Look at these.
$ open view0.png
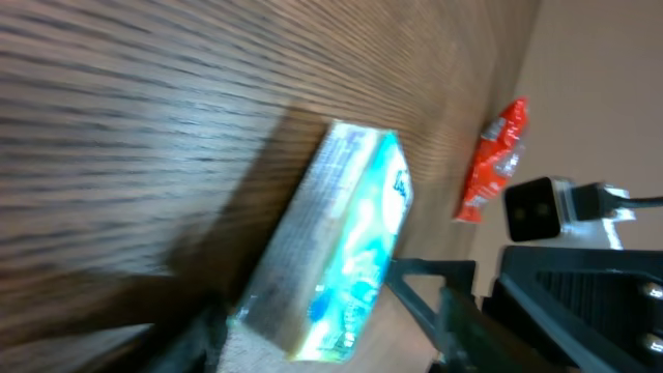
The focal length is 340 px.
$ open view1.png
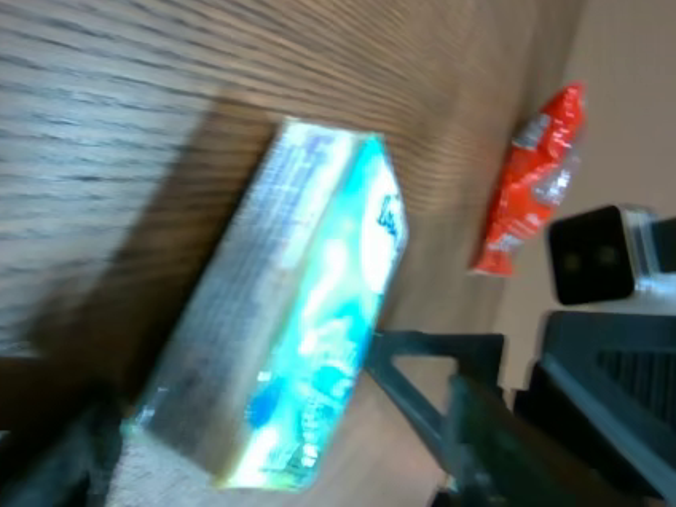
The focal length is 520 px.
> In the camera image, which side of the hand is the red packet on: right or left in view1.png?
Right.
